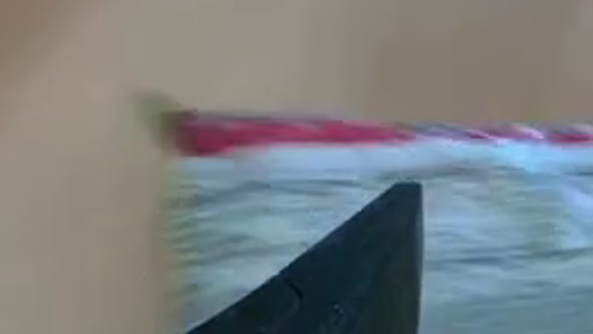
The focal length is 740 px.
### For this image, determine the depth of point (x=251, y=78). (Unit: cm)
22 centimetres

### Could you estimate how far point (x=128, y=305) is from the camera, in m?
0.20 metres

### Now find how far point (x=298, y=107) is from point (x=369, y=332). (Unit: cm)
15 centimetres

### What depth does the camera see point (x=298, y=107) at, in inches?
9 inches

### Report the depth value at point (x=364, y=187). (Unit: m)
0.17 metres

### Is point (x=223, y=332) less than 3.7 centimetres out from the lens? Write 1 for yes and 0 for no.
0

